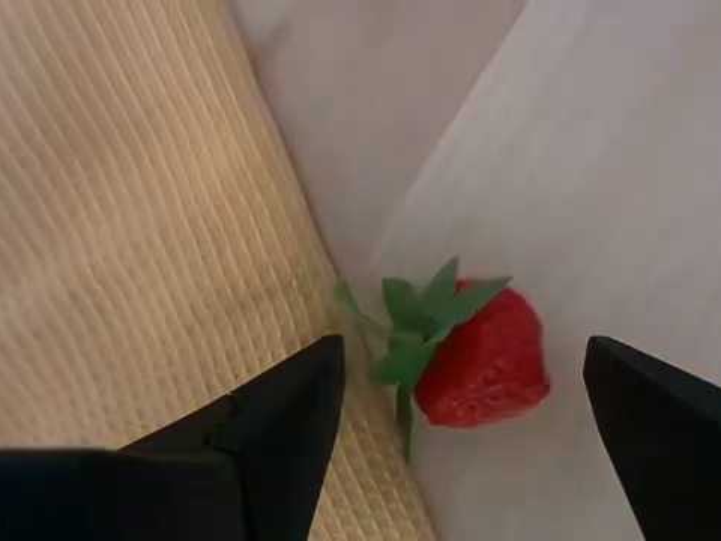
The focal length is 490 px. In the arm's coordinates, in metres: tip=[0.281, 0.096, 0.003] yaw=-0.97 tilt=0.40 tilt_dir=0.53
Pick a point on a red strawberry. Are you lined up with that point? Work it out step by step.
Red strawberry: pixel (484, 361)
Going straight down, the gripper lands at: (455, 359)
Offset right in the picture ≈ 0.006 m
Offset up in the picture ≈ 0.000 m
Picture right, in the arm's axes = (cos(yaw), sin(yaw)) = (cos(-0.97), sin(-0.97)) = (0.565, -0.825)
Picture up, in the arm's axes = (-sin(yaw), cos(yaw)) = (0.825, 0.565)
Move = offset right × picture right + offset up × picture up = 0.006 × (0.565, -0.825) + 0.000 × (0.825, 0.565) = (0.003, -0.005) m
Goal = tip + move = (0.281, 0.096) + (0.003, -0.005) = (0.284, 0.091) m
Distance to move = √(0.003² + (-0.005)²) = 0.006 m
Lined up (within 0.02 m)? 0.006 < 0.02, so yes
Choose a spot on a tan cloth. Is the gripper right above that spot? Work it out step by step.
Tan cloth: pixel (90, 226)
Going straight down, the gripper lands at: (455, 359)
Offset right in the picture ≈ -0.082 m
Offset up in the picture ≈ 0.031 m
Picture right, in the arm's axes = (cos(yaw), sin(yaw)) = (cos(-0.97), sin(-0.97)) = (0.565, -0.825)
Picture up, in the arm's axes = (-sin(yaw), cos(yaw)) = (0.825, 0.565)
Move = offset right × picture right + offset up × picture up = -0.082 × (0.565, -0.825) + 0.031 × (0.825, 0.565) = (-0.021, 0.085) m
Goal = tip + move = (0.281, 0.096) + (-0.021, 0.085) = (0.260, 0.181) m
Distance to move = √((-0.021)² + 0.085²) = 0.088 m
Lined up (within 0.02 m)? 0.088 ≥ 0.02, so no
